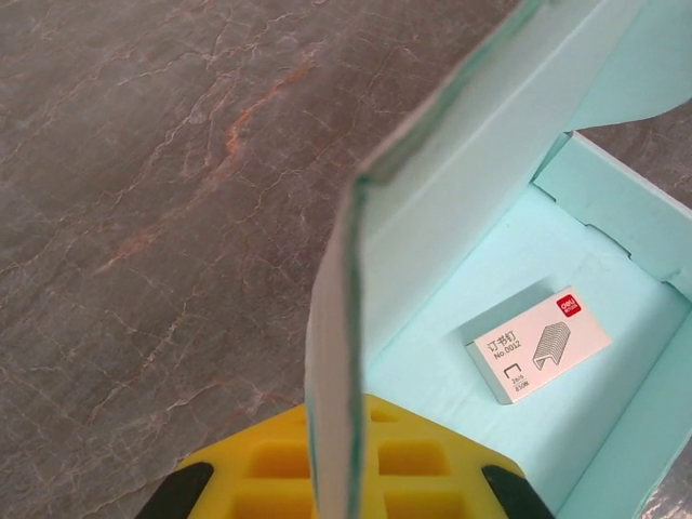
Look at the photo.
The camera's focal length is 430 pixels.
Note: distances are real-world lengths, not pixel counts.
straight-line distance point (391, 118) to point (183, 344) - 17.0 cm
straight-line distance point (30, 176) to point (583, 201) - 29.1 cm
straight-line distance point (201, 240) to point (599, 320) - 20.1 cm
